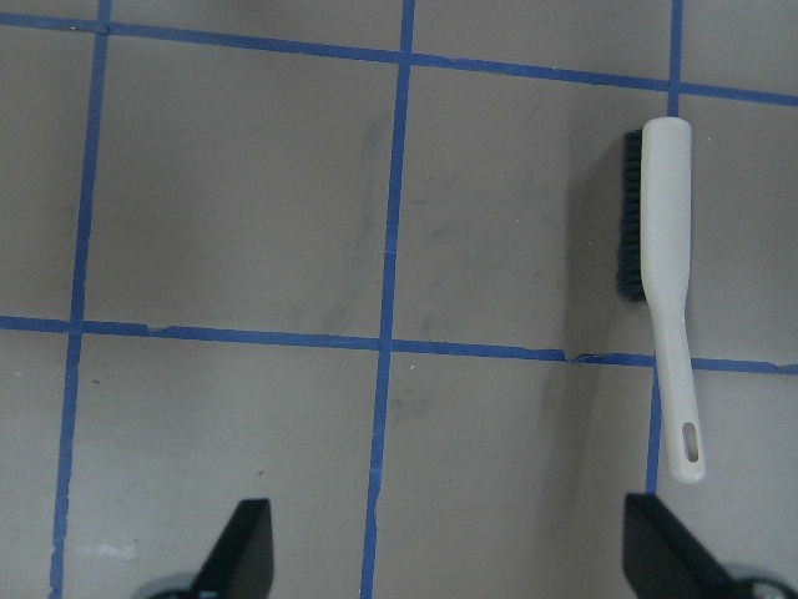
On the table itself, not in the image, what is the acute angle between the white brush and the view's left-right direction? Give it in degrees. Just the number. 89
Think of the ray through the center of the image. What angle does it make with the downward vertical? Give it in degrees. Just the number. 5
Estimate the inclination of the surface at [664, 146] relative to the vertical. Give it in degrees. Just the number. 83
